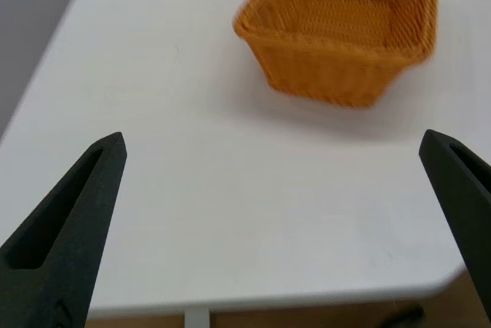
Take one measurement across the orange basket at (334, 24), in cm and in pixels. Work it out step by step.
True span: about 19.5 cm
Opposite edges: (241, 10), (435, 29)
Apparent span = sqrt((435 - 241)^2 + (29 - 10)^2) = 195 px
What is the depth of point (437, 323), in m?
0.888
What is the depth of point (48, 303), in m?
0.071
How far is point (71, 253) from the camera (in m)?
0.080
